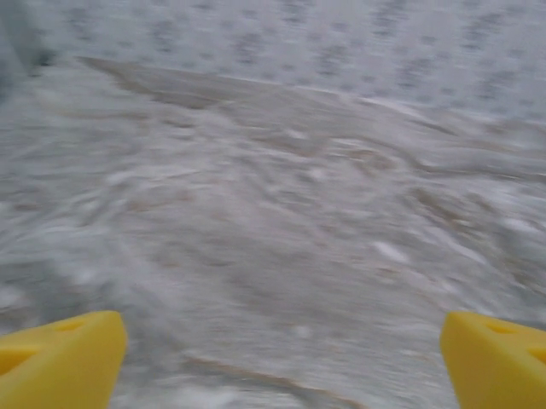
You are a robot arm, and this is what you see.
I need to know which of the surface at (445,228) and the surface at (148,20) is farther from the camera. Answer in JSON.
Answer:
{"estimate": "surface at (148,20)"}
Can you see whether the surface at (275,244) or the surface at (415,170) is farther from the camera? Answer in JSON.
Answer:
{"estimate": "surface at (415,170)"}
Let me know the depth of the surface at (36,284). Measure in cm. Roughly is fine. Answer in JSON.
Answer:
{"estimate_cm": 26}
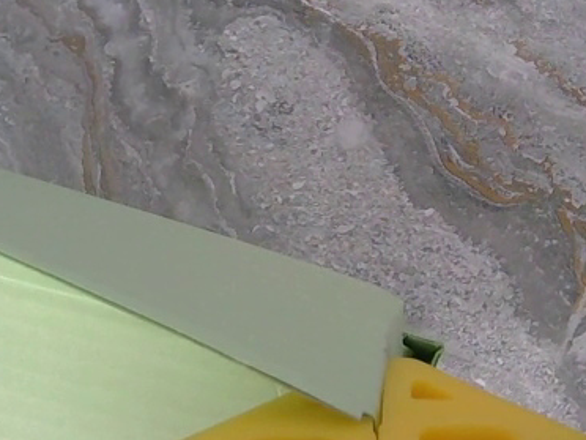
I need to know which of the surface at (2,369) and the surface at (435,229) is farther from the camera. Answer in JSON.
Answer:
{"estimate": "surface at (435,229)"}
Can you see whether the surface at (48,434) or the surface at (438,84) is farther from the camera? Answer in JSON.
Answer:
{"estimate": "surface at (438,84)"}
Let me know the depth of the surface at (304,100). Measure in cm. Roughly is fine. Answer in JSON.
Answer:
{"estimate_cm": 23}
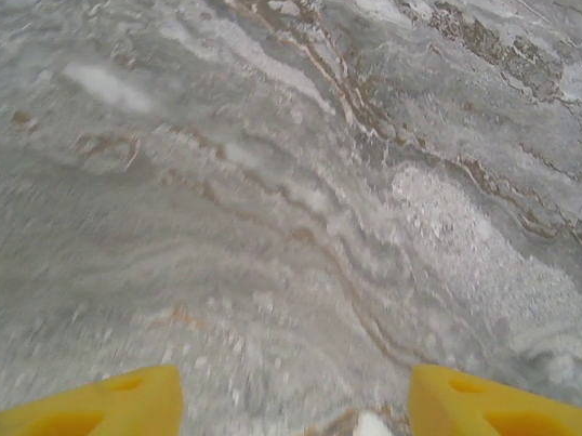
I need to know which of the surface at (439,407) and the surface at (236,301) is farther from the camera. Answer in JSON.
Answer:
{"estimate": "surface at (236,301)"}
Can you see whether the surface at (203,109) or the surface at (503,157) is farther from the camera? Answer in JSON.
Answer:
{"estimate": "surface at (503,157)"}
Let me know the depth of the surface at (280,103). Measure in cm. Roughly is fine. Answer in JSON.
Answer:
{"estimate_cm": 20}
